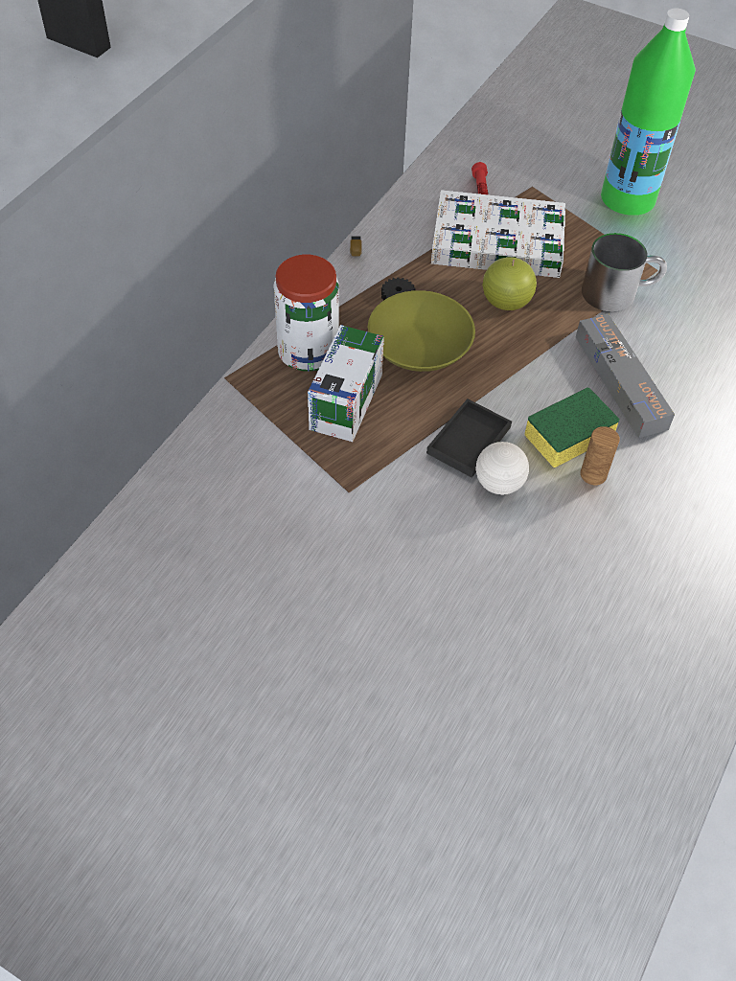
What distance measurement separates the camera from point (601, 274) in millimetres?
1525

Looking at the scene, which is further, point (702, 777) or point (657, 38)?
point (657, 38)

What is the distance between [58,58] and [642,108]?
2334 mm

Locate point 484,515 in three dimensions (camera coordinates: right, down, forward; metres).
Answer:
(0.147, 0.032, 1.357)

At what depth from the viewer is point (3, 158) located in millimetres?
3014

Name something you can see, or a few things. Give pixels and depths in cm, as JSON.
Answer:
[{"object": "plug", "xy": [356, 246], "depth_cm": 162.3}, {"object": "box", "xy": [345, 383], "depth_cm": 137.4}]

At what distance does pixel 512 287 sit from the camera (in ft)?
4.964

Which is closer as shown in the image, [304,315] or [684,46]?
[304,315]

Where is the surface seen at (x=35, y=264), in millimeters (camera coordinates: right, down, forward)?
(-478, -325, 1550)

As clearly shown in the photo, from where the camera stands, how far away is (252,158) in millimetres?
1961

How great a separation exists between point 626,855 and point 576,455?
51.7cm

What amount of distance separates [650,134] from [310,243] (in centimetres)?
92.8

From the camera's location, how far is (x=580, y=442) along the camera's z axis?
1.388m

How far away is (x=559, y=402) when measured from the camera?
1.419 m

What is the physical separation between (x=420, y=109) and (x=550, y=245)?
1765mm

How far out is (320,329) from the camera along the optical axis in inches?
55.95

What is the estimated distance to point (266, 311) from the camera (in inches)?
90.05

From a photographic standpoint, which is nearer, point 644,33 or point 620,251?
point 620,251
